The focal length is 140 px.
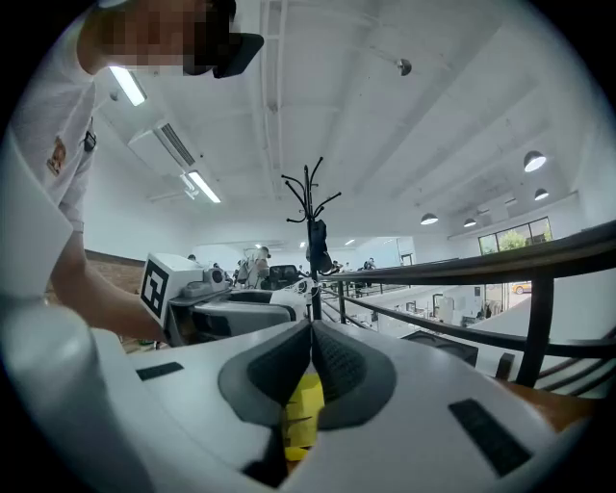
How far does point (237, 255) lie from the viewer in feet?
15.71

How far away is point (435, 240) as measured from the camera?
205.26 inches

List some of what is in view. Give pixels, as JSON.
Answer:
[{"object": "yellow cardboard box", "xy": [304, 409]}]

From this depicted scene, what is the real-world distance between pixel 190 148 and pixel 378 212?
5.90 metres

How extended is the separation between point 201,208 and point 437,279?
19.237ft

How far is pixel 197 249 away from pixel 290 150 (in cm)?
448.3

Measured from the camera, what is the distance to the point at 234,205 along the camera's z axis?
4.47 m

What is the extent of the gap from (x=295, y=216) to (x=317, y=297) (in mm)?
4310

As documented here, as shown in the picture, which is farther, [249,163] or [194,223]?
[194,223]

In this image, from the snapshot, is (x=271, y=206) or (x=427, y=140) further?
(x=271, y=206)

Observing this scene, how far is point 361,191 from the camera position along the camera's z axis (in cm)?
478.3

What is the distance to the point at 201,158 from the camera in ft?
8.24

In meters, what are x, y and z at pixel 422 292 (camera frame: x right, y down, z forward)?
(4.469, 1.744, 4.744)

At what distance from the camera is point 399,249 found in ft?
18.19

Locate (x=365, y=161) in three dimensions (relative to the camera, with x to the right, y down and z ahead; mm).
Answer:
(1530, -2350, 3442)

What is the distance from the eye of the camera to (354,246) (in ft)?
17.99

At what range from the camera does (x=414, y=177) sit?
384.0 centimetres

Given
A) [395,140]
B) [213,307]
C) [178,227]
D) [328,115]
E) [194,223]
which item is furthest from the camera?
[194,223]
